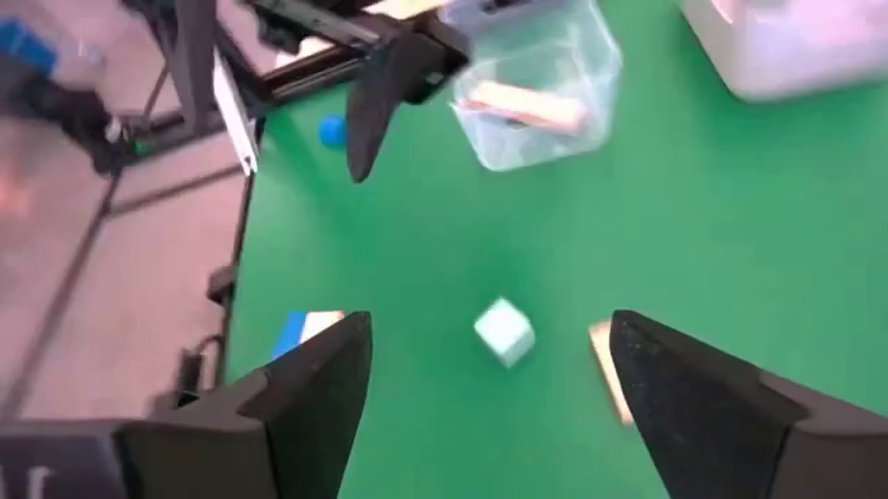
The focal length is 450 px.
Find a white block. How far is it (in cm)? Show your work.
Pixel: (504, 330)
Edges: (485, 311), (526, 351)
Span in pixels = sqrt((526 - 485)**2 + (351 - 311)**2) = 57 px
Physical span ~ 3.9 cm
Depth = focal length * physical span / span in pixels = 450 * 3.9 / 57 = 30.8 cm
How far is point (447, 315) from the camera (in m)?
0.356
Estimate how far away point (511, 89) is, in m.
0.446
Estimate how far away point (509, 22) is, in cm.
48.8
